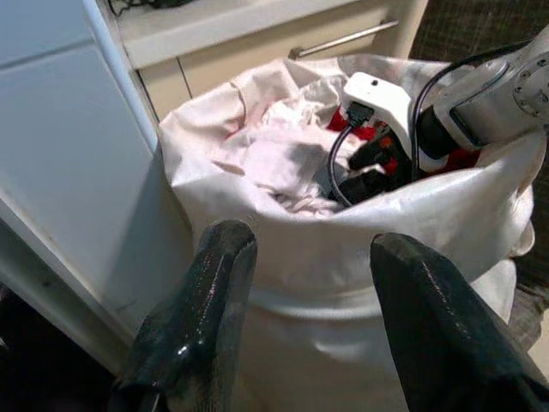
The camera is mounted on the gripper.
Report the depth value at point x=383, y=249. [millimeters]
95
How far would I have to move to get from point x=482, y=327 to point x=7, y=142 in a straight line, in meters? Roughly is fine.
0.31
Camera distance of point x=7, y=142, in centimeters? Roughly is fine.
25
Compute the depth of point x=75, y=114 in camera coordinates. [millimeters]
267
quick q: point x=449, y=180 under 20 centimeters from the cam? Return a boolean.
False
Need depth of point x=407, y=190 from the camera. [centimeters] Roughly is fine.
23
